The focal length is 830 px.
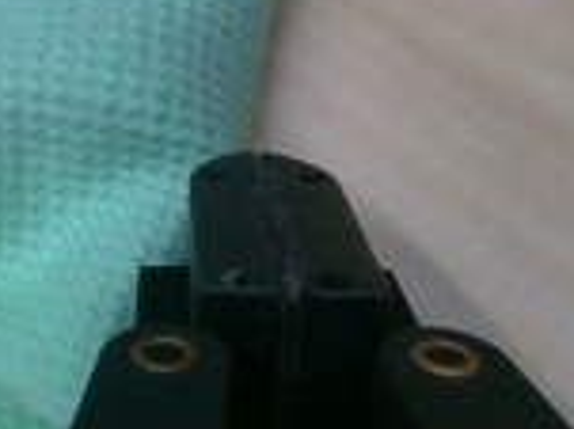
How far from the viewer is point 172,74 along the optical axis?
0.303ft

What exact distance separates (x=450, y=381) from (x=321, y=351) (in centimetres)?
1.1

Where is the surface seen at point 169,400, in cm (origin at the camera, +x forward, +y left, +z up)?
(6.3, 0.9, -1.4)

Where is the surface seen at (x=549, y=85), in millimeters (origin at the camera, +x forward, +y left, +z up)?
(129, -38, 20)

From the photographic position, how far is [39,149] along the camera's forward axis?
0.09 metres

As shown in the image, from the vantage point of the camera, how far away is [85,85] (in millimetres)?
88

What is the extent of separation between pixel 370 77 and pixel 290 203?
49 mm

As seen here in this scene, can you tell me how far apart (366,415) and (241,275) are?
0.02 metres

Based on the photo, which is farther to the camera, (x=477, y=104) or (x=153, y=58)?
(x=477, y=104)

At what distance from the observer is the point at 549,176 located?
0.406 feet

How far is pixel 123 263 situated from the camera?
0.288 feet

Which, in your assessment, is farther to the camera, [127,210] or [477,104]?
[477,104]

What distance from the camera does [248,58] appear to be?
0.359 ft

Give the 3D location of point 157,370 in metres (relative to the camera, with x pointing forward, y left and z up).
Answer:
(0.066, 0.011, -0.012)

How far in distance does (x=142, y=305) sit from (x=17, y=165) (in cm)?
2.2

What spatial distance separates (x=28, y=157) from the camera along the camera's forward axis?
3.44 inches

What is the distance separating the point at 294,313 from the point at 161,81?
0.109 ft

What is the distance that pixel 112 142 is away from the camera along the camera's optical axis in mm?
90

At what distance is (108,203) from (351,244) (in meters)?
0.03

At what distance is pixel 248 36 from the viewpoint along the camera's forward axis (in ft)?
0.34
